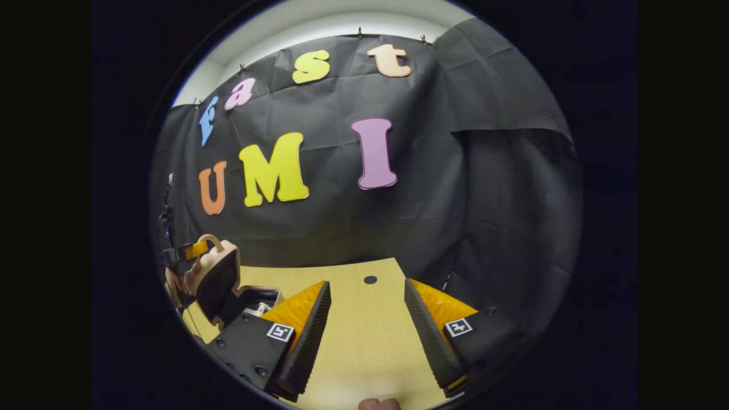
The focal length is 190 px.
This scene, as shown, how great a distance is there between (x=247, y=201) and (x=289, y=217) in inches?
8.53

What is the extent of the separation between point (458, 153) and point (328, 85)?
64.1 cm

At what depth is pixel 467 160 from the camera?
698mm

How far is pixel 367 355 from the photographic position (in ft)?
1.282

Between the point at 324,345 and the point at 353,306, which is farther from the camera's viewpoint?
the point at 353,306

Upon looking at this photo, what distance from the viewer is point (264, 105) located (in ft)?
1.831

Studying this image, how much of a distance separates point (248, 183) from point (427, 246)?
875mm

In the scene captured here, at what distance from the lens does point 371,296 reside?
64.1 centimetres

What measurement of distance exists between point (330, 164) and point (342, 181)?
3.56 inches

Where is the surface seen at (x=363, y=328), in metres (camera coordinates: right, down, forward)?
(0.002, 0.375, 0.496)

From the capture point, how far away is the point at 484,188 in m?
0.656

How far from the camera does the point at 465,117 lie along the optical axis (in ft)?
1.867

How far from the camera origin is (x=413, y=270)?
89.5cm

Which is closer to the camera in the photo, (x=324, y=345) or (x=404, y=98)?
(x=324, y=345)

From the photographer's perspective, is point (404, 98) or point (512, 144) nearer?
point (512, 144)

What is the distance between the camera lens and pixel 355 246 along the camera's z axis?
815 millimetres

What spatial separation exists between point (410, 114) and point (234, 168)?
780 mm

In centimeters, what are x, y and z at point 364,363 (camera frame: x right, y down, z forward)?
(0.3, 42.9, 36.2)

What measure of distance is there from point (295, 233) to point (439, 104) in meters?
0.902

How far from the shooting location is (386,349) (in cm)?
40.6

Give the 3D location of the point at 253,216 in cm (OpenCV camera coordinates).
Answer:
(-48.5, -2.8, 72.4)
